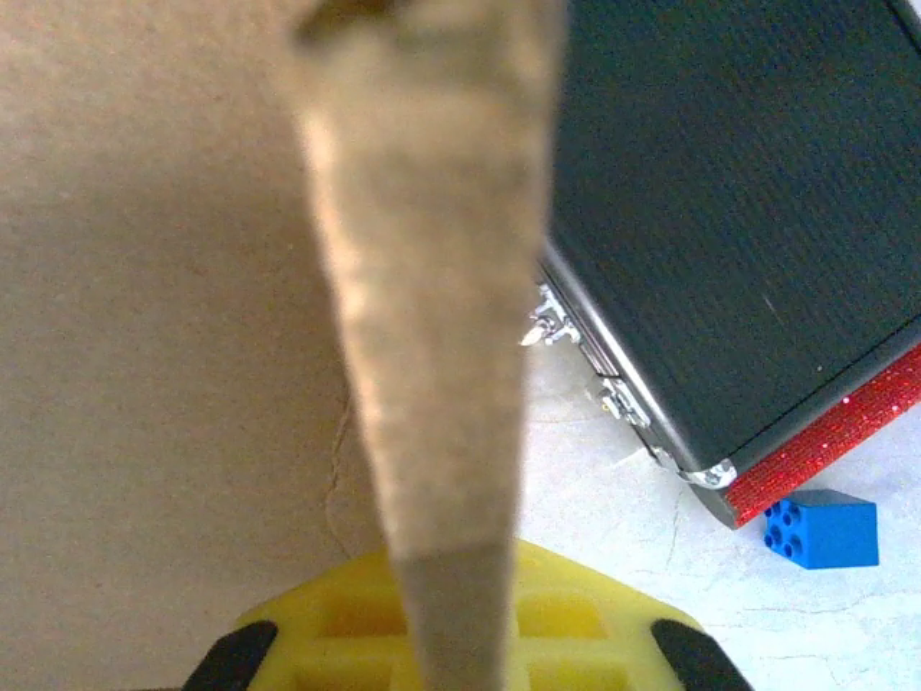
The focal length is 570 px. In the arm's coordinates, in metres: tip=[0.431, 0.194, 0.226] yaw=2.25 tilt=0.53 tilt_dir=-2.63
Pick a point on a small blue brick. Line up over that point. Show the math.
Small blue brick: at (823, 529)
Where the gripper would land: (428, 454)
Gap right in the image: about 0.200 m
Gap up in the image: about -0.046 m
Image right, in the arm's axes = (cos(yaw), sin(yaw)) = (cos(2.25), sin(2.25)) = (-0.628, 0.778)
Image up, in the arm's axes = (-sin(yaw), cos(yaw)) = (-0.778, -0.628)
Move = gap right * image right + gap up * image up = 0.200 * (-0.628, 0.778) + (-0.046) * (-0.778, -0.628) = (-0.090, 0.184) m
Goal = tip + move = (0.431, 0.194) + (-0.090, 0.184) = (0.341, 0.378) m
Length of the move = sqrt((-0.090)^2 + 0.184^2) = 0.205 m
Lined up already (within 0.02 m)? 0.205 >= 0.02, so no
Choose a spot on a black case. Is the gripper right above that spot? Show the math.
Black case: at (734, 262)
Where the gripper would land: (428, 454)
Gap right in the image: about 0.133 m
Gap up in the image: about 0.080 m
Image right, in the arm's axes = (cos(yaw), sin(yaw)) = (cos(2.25), sin(2.25)) = (-0.628, 0.778)
Image up, in the arm's axes = (-sin(yaw), cos(yaw)) = (-0.778, -0.628)
Move = gap right * image right + gap up * image up = 0.133 * (-0.628, 0.778) + 0.080 * (-0.778, -0.628) = (-0.146, 0.053) m
Goal = tip + move = (0.431, 0.194) + (-0.146, 0.053) = (0.285, 0.247) m
Length of the move = sqrt((-0.146)^2 + 0.053^2) = 0.155 m
Lined up (within 0.02 m)? 0.155 >= 0.02, so no
